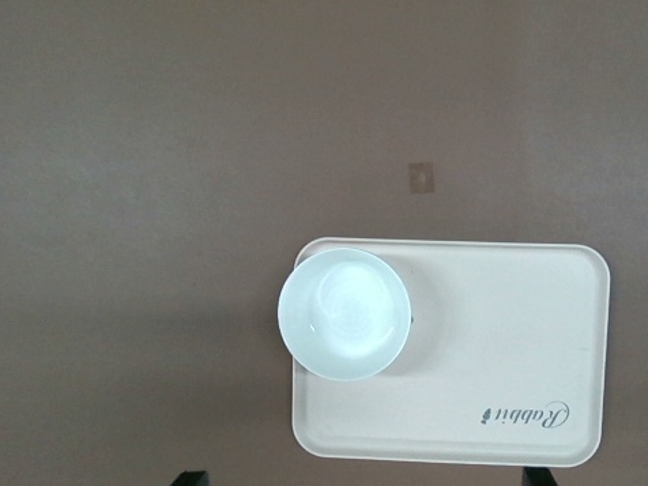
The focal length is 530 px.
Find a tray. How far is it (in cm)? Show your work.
Position in the image: (496, 376)
Edge pixels: (447, 462), (453, 243)
Size in pixels = √((453 - 447)² + (462 - 243)²) = 219 px
Actual size ≈ 22.0 cm
Distance = focal length · actual size / size in pixels = 530 · 22.0 / 219 = 53.2 cm
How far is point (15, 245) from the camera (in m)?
0.535
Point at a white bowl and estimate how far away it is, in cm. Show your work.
Position in the image: (345, 313)
Edge pixels: (278, 314), (410, 314)
Size in pixels = 410 - 278 = 132 px
Actual size ≈ 12.1 cm
Distance = focal length · actual size / size in pixels = 530 · 12.1 / 132 = 48.6 cm
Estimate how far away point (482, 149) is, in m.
0.508
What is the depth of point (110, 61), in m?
0.518
